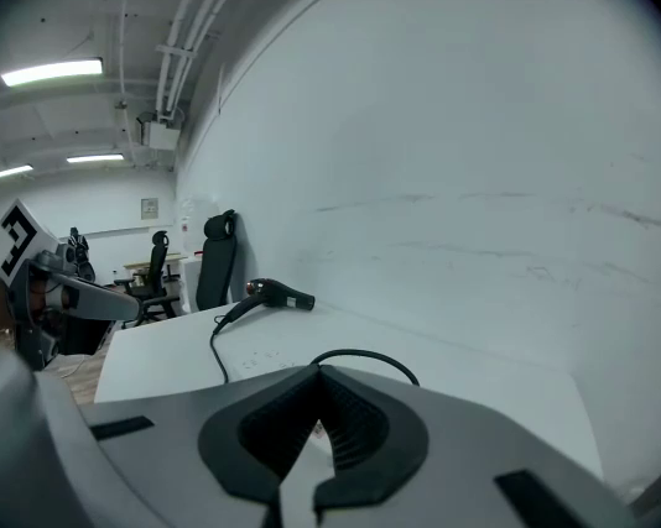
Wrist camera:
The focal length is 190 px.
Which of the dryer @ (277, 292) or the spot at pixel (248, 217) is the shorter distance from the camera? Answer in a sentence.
The dryer @ (277, 292) is nearer.
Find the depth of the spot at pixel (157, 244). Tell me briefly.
Around 1671 mm.
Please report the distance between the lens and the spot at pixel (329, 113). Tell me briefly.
About 500 mm from the camera.
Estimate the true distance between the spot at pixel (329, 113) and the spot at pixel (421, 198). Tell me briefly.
Approximately 401 mm.
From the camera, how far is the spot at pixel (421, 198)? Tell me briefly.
Looks like 372 mm.
